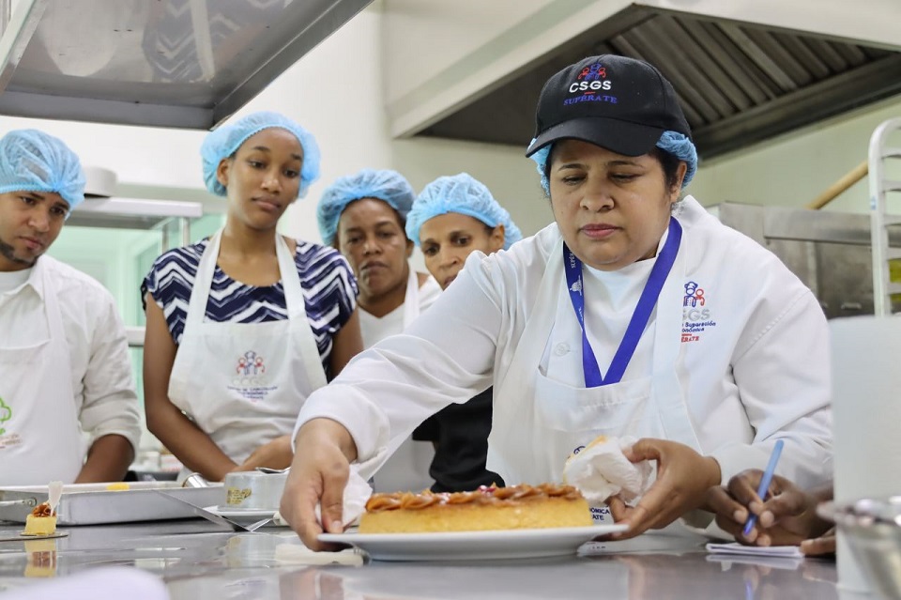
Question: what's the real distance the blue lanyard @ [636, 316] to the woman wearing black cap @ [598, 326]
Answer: Somewhere around 8 cm.

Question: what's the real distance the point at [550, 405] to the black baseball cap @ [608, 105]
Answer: Somewhere around 39 cm.

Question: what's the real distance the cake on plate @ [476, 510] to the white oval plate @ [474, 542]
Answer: Somewhere around 4 cm.

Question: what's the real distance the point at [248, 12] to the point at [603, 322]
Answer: Somewhere around 64 cm.

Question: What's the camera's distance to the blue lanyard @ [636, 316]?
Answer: 197 cm from the camera.

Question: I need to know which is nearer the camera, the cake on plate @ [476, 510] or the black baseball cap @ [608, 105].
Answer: The cake on plate, I think.

